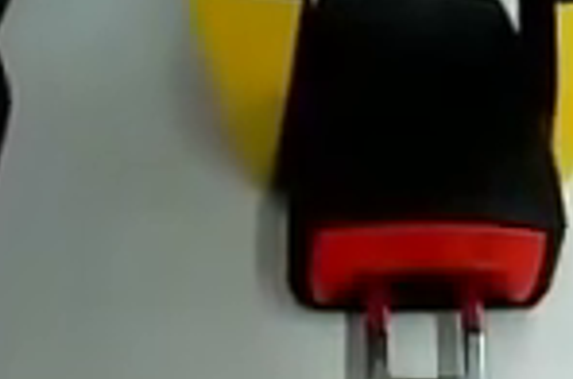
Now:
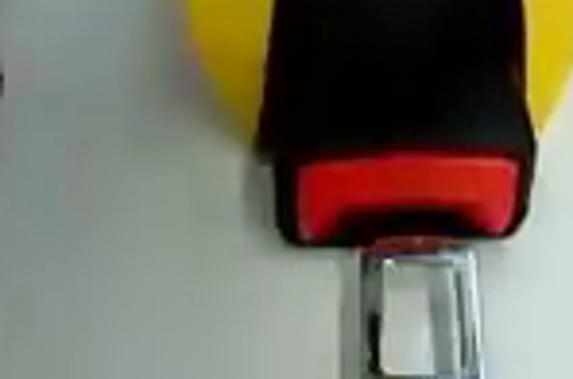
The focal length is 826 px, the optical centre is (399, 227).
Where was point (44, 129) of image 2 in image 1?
[52, 153]
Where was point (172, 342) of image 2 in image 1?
out of view
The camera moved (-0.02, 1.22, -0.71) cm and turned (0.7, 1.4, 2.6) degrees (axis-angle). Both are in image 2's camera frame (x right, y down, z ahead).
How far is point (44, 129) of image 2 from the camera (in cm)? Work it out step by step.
In image 1: (52, 153)
Lens distortion: too large to triangulate
Depth: about 18.6 cm
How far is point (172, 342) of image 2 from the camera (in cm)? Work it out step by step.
In image 1: out of view, so can't triangulate
Depth: about 15.7 cm
